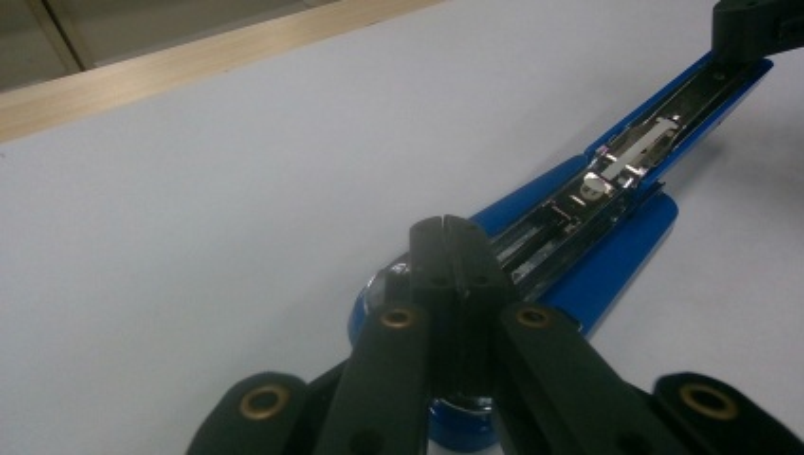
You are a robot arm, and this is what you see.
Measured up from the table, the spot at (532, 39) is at 0.0 inches.
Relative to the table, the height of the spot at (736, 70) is 1.5 inches.
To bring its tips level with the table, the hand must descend 1.2 inches.
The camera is 4.7 inches above the table.
